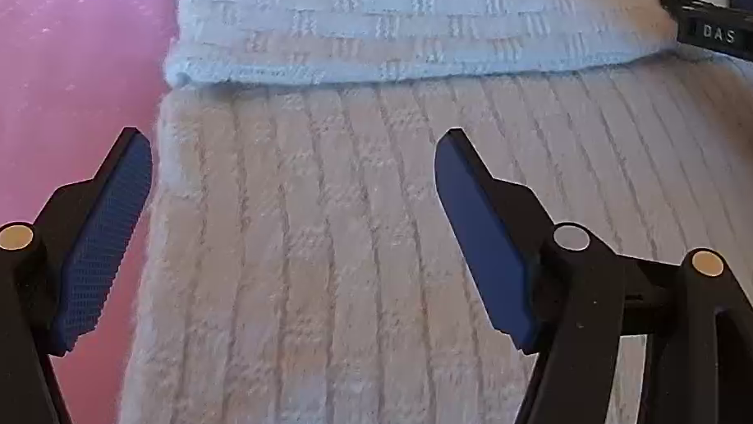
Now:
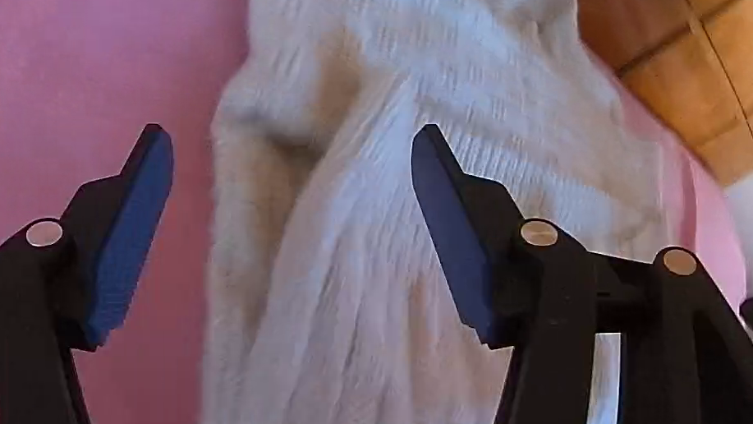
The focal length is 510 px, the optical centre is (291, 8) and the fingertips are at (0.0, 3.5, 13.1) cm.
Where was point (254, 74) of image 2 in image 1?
[181, 48]
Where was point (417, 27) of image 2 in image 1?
out of view
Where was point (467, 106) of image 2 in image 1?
out of view
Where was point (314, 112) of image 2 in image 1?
[237, 56]
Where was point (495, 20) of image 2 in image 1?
out of view
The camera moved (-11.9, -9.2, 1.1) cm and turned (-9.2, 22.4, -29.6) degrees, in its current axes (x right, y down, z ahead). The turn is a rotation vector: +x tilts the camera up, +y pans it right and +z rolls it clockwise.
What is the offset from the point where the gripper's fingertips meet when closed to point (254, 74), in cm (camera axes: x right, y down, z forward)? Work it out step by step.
Same point in image 1: (181, 48)
Lens distortion: small
Without the rotation = (181, 48) rotated by (9.2, -22.4, 29.6) degrees = (-37, -161)
Shift in x = -37 − 254 = -291 px
Pixels from centre = -37 − 291 = -328 px
Depth = (focal length × move right − pixels from centre × move ahead) / shift = (510 × (-11.9) − (-328) × 1.1) / (-291) = (-6069 − (-360.8)) / (-291) = -5708.2 / (-291) = 19.6 cm
Right of the camera = (x − centre x) × depth / focal length = (254 − 291) × 19.6 / 510 = -1.4 cm
Down from the camera = (y − centre y) × depth / focal length = (74 − 8) × 19.6 / 510 = 2.5 cm
Offset = (right, down, depth) − fingertips = (-1.4, 2.5, 19.6) − (0.0, 3.5, 13.1) = (-1.4, -1.0, 6.5) cm
Between the fingers? no
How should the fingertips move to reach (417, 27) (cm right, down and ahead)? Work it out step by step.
Same point in image 1: out of view, so can't triangulate
Estimated depth ≈ 25.5 cm
Right of the camera = (x − centre x) × depth / focal length = (417 − 291) × 25.5 / 510 = 6.3 cm
Down from the camera = (y − centre y) × depth / focal length = (27 − 8) × 25.5 / 510 = 0.9 cm
Offset = (right, down, depth) − fingertips = (6.3, 0.9, 25.5) − (0.0, 3.5, 13.1) = (6.3, -2.6, 12.4) cm
Between the fingers? no
